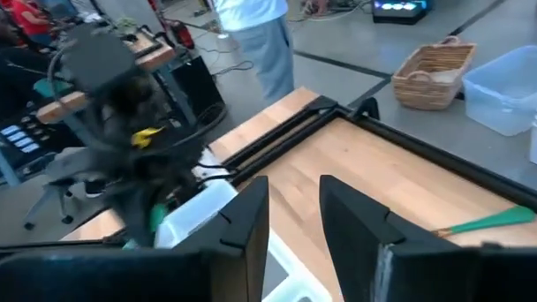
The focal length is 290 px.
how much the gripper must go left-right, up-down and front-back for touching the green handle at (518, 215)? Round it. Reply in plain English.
About 31 centimetres to the right, 16 centimetres down and 22 centimetres forward.

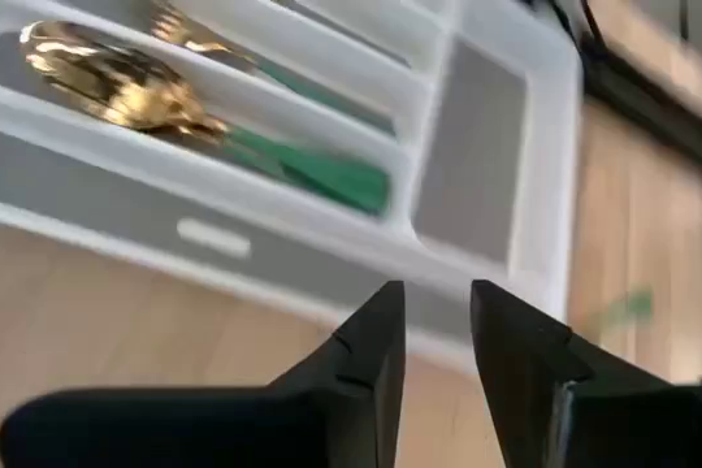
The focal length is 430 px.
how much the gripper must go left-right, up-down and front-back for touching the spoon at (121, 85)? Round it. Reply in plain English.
About 16 centimetres to the left, 5 centimetres up and 14 centimetres forward.

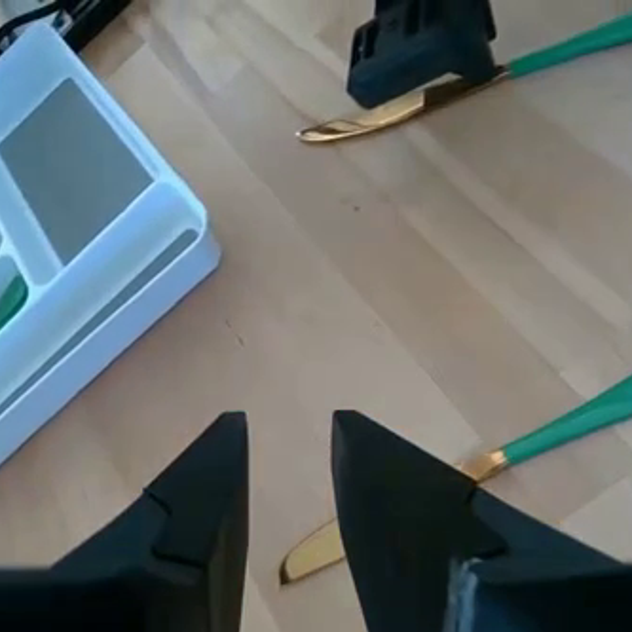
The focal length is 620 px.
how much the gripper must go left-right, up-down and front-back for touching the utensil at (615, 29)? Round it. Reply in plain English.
About 20 centimetres to the right, 10 centimetres up and 28 centimetres forward.

